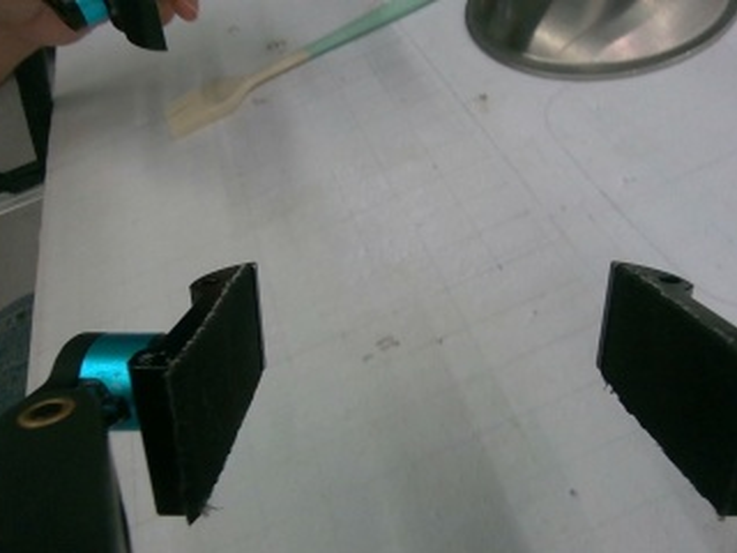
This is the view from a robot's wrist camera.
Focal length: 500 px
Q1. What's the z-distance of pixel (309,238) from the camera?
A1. approximately 24.1 centimetres

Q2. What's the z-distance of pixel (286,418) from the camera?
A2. approximately 19.5 centimetres

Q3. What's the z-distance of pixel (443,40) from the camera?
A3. approximately 30.0 centimetres

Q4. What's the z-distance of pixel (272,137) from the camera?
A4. approximately 28.9 centimetres

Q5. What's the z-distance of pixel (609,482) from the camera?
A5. approximately 15.5 centimetres

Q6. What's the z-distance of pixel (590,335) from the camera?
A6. approximately 18.2 centimetres

